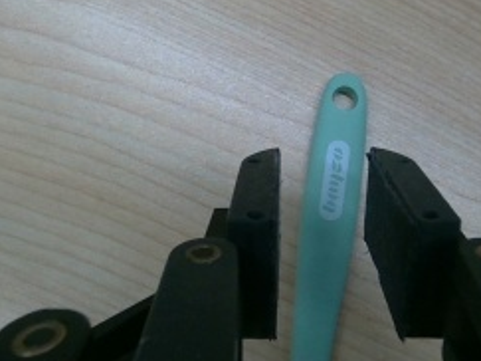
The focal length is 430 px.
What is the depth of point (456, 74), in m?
0.145
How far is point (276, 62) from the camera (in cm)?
14.5
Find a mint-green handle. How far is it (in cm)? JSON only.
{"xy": [337, 155], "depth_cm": 13.7}
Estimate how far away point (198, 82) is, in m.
0.145
